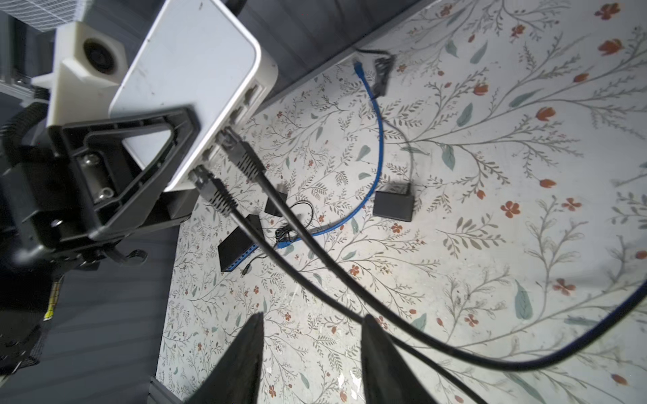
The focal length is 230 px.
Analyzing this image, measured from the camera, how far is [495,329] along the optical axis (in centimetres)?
24.0

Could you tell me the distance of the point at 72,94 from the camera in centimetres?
15.5

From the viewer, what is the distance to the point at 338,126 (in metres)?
0.438

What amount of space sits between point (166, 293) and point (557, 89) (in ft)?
3.393

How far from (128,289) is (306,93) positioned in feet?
2.526

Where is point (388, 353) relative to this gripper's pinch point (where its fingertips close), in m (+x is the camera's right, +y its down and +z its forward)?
(0.024, -0.006, -0.025)

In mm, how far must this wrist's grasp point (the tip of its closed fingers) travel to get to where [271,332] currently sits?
403

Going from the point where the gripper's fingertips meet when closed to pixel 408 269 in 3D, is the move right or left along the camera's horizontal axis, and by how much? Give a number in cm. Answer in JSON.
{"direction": "right", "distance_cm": 13.2}

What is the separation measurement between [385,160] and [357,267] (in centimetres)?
16.4

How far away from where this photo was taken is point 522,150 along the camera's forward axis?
25.6cm

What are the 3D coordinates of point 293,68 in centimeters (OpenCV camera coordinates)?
(-4.5, -29.4, 55.3)

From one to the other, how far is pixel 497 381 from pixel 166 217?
34.6cm

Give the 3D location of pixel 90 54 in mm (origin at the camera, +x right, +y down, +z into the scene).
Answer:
(-152, -92, 156)

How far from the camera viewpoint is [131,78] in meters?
0.141

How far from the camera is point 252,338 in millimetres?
79

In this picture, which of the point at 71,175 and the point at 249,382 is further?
the point at 71,175

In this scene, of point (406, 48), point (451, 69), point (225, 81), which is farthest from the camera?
point (406, 48)

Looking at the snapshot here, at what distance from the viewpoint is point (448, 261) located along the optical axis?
0.280 metres

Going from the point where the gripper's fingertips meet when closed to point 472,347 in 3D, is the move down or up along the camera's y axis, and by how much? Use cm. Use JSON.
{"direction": "down", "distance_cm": 10.4}

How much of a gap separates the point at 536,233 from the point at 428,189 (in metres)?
0.116

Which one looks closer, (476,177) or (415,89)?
(476,177)

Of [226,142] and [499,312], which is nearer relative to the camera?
[226,142]

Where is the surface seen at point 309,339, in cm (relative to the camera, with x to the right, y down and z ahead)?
(-0.4, 22.5, 38.2)

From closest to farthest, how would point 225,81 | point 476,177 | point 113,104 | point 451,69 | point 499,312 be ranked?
point 225,81, point 113,104, point 499,312, point 476,177, point 451,69

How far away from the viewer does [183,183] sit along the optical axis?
0.488 feet

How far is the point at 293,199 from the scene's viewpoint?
18.79 inches

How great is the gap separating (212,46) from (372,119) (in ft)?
1.032
